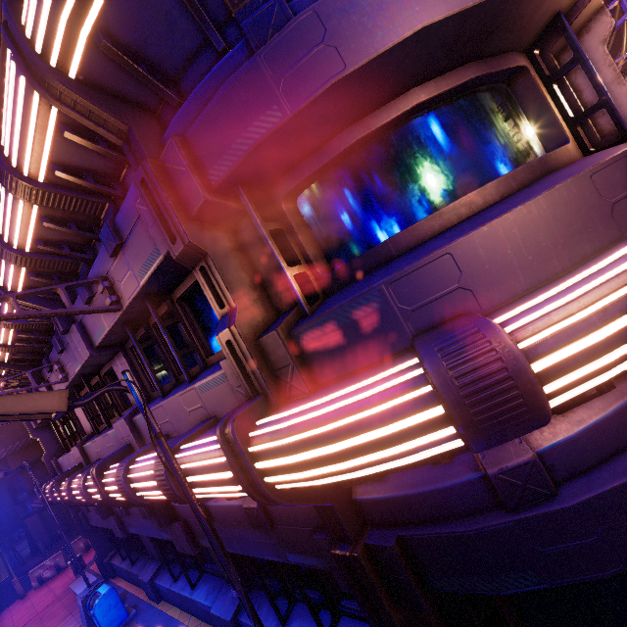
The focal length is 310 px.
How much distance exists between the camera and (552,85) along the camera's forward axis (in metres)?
3.58

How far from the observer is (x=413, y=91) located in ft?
10.2

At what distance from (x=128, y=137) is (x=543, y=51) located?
497 centimetres

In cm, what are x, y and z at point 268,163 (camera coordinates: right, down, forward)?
(-46, -154, 321)

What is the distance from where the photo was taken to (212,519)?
5.72 metres

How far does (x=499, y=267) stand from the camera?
2578mm

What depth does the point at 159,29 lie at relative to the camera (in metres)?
3.08

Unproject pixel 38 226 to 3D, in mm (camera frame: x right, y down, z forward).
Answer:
(-4318, -1362, 4926)

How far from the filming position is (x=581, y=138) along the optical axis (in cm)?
357

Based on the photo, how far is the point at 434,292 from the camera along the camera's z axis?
266 cm

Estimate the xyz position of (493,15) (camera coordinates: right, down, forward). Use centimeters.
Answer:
(163, -271, 285)

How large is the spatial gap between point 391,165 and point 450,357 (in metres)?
2.26

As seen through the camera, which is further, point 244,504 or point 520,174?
point 244,504

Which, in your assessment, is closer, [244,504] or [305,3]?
[305,3]

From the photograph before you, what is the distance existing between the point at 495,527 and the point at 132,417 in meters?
6.65

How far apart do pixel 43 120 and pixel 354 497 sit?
5512 millimetres

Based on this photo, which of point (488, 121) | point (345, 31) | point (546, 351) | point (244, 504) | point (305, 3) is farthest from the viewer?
point (244, 504)

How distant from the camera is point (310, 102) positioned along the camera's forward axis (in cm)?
276

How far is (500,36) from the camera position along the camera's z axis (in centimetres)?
314

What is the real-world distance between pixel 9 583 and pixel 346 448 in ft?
103

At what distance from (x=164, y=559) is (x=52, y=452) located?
26.7ft

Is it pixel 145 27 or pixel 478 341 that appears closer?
pixel 478 341

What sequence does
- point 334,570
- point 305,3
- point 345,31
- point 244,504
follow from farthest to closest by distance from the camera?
1. point 244,504
2. point 334,570
3. point 305,3
4. point 345,31
